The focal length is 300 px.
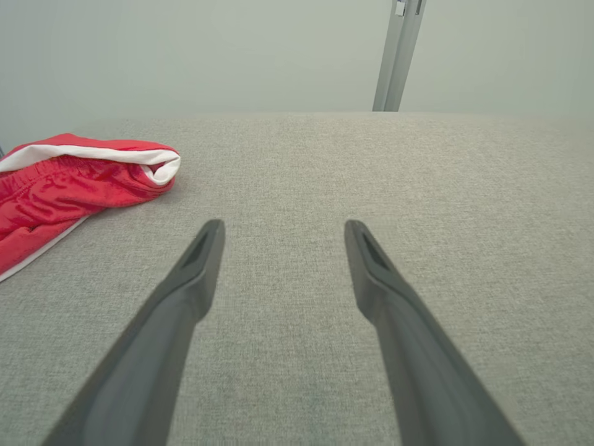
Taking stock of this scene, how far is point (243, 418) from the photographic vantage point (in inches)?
5.88

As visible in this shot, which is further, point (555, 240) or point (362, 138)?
point (362, 138)

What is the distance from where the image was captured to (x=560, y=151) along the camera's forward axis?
35.9 centimetres

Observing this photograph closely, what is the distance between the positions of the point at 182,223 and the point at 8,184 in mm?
134

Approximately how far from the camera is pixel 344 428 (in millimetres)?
151

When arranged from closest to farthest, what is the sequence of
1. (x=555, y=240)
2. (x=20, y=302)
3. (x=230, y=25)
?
(x=20, y=302), (x=555, y=240), (x=230, y=25)

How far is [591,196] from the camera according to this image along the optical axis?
0.946ft

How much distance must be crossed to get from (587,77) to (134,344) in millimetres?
1136

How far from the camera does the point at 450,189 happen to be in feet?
0.925

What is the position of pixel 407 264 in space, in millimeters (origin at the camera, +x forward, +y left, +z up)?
(217, -77, -29)

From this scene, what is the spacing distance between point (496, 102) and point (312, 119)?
0.657m

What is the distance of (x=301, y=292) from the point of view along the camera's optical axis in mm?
197

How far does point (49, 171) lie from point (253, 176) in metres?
0.166

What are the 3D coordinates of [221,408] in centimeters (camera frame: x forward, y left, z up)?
(15.1, 3.8, -9.4)

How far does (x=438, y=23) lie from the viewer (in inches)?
26.16

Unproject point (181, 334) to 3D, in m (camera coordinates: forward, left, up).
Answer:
(0.070, 0.027, -0.026)

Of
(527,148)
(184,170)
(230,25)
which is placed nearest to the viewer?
(184,170)

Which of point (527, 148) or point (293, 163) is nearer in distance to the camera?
point (293, 163)

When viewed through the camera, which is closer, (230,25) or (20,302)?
(20,302)

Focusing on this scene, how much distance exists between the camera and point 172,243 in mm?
219

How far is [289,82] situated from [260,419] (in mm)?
694

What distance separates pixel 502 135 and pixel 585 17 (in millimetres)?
628

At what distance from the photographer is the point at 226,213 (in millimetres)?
244
